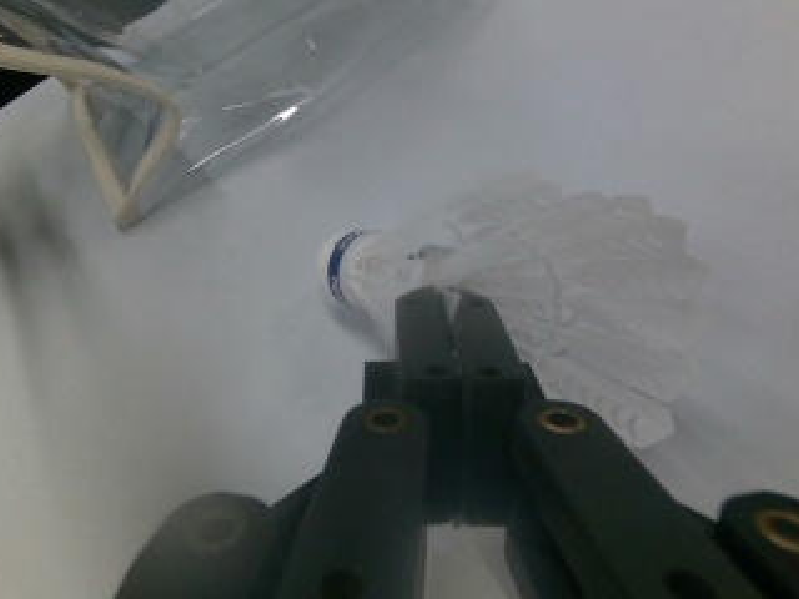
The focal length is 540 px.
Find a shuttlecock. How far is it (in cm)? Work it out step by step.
Pixel: (580, 268)
Endpoints: (402, 224), (691, 343)
Apparent size = √((691 − 402)² + (343 − 224)²) = 313 px
Actual size ≈ 8.2 cm
Depth = focal length × actual size ÷ apparent size = 540 × 8.2 ÷ 313 = 14.1 cm
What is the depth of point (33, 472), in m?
0.198
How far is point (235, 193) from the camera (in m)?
0.254
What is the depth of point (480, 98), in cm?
23.0
